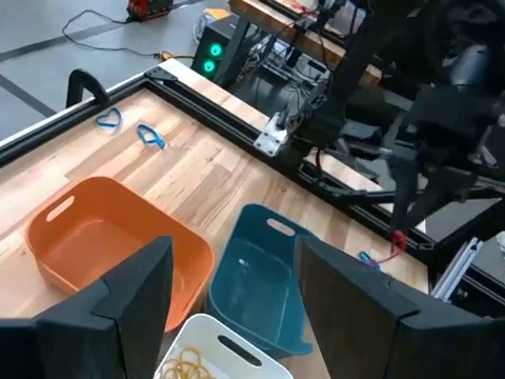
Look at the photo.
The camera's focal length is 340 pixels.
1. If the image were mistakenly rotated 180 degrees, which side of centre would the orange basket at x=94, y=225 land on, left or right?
right
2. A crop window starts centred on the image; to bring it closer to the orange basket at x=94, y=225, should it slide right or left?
left
